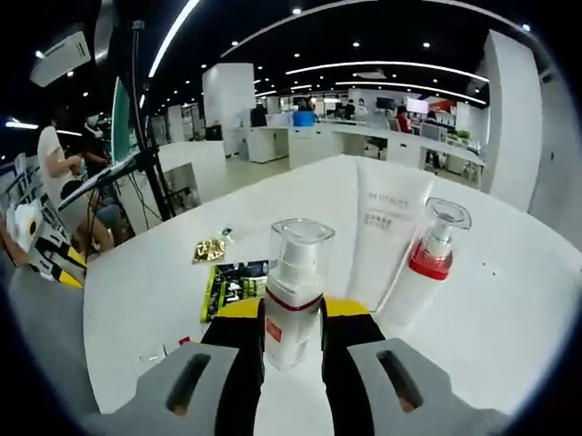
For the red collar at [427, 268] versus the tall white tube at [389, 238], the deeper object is the tall white tube.
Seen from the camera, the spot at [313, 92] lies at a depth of 5.27 m.
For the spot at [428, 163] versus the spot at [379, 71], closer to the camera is the spot at [428, 163].
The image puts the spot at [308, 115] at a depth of 2.74 m.
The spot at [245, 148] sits 4.11 m from the camera.
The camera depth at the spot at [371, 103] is 4.97 m.
